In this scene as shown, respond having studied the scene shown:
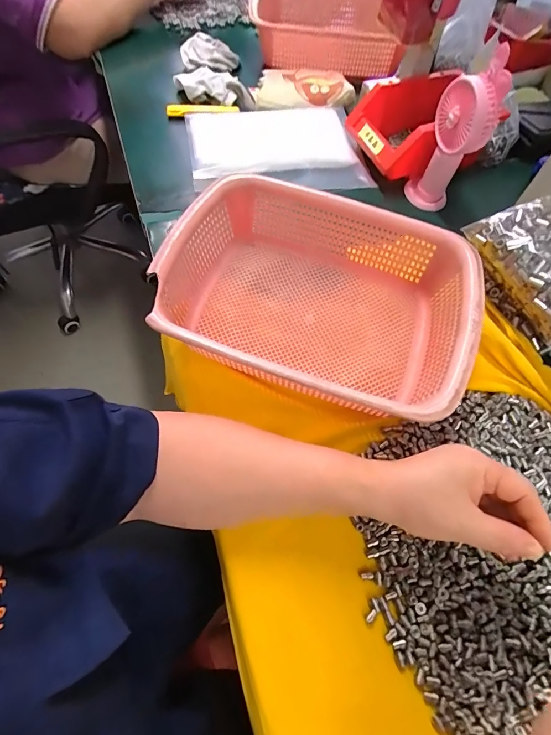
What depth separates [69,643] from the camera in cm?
20.6

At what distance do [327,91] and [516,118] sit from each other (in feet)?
0.97

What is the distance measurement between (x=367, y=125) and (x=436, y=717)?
656 mm

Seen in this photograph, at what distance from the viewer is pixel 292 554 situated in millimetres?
309

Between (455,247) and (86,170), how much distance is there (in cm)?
94.2

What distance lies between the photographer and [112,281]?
1.41 meters

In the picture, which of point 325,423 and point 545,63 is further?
point 545,63

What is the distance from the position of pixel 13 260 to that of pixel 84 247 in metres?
0.23

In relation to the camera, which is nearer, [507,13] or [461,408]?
[461,408]

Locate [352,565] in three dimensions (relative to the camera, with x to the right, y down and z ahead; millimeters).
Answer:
(64, 166, 308)

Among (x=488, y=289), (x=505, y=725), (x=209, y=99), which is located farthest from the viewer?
(x=209, y=99)

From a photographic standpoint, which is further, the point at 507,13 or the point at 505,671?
the point at 507,13

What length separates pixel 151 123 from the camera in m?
0.59

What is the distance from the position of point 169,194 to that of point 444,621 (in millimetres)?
563

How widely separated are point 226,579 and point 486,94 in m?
0.55

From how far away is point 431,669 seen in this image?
28.0cm

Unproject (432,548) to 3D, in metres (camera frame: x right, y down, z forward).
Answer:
(0.133, 0.154, 0.314)

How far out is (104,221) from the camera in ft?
4.78

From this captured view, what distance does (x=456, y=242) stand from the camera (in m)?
0.37

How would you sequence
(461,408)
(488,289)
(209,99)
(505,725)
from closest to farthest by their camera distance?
1. (505,725)
2. (461,408)
3. (488,289)
4. (209,99)

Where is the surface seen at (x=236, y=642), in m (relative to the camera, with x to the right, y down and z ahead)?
(-0.031, 0.217, 0.291)

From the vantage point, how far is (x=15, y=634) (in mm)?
189

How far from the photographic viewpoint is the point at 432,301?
15.98 inches
